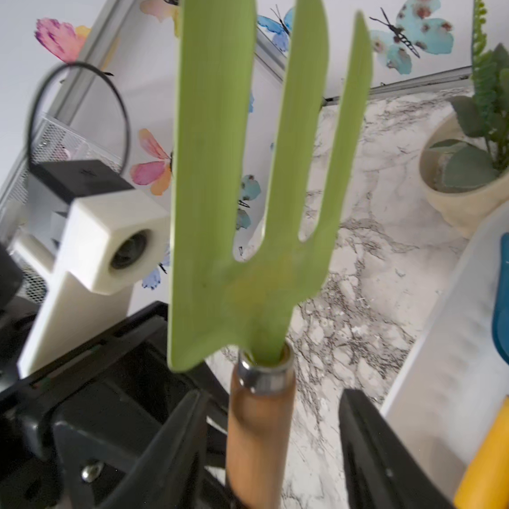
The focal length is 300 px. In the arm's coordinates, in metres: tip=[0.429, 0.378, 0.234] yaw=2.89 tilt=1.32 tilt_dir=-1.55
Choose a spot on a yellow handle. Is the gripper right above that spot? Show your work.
Yellow handle: pixel (487, 485)
Spot straight below the gripper: (485, 473)
Gap right in the picture ≈ -0.002 m
Gap up in the picture ≈ -0.006 m
Picture right, in the arm's axes = (cos(yaw), sin(yaw)) = (cos(2.89), sin(2.89)) = (-0.969, 0.249)
Picture up, in the arm's axes = (-sin(yaw), cos(yaw)) = (-0.249, -0.969)
Move = gap right * picture right + gap up * picture up = -0.002 * (-0.969, 0.249) + (-0.006) * (-0.249, -0.969) = (0.003, 0.005) m
New position = tip + move = (0.429, 0.378) + (0.003, 0.005) = (0.432, 0.383) m
Length of the move = sqrt(0.003^2 + 0.005^2) = 0.006 m
Lined up (within 0.02 m)? 0.006 < 0.02, so yes
